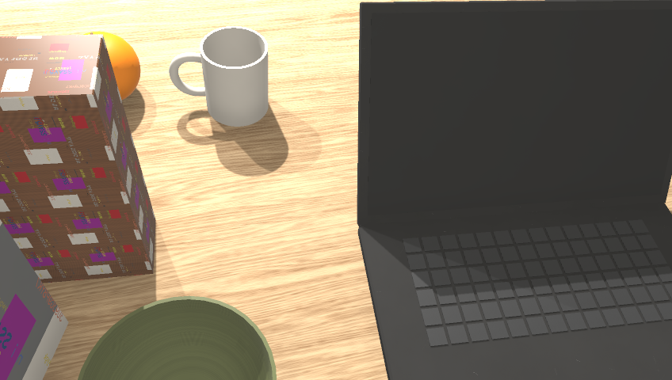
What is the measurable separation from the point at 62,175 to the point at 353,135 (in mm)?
337

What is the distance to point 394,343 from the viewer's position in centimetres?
48.9

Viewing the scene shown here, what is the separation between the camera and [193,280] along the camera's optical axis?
0.522m

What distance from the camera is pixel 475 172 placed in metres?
0.564

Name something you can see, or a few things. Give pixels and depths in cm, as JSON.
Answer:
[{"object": "mug", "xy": [229, 85], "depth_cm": 59.7}, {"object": "laptop", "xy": [517, 188], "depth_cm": 57.9}]

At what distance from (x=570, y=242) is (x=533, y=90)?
0.521 ft

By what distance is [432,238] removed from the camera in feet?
1.835

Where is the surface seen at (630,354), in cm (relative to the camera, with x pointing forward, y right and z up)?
(50.3, 26.3, -14.7)

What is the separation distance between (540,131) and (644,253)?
0.541ft

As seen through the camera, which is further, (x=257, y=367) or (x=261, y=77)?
(x=261, y=77)

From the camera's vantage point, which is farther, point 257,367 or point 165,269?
point 165,269

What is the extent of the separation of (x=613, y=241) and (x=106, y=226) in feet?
1.592

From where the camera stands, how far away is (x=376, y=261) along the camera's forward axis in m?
0.538

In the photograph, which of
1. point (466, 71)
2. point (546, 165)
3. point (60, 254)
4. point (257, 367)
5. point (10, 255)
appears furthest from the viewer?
point (546, 165)

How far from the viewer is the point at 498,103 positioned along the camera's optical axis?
0.542 meters

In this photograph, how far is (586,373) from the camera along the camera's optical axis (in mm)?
488

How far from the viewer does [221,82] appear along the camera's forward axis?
596 mm

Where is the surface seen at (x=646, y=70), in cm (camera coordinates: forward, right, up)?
(55.7, 30.6, 11.8)
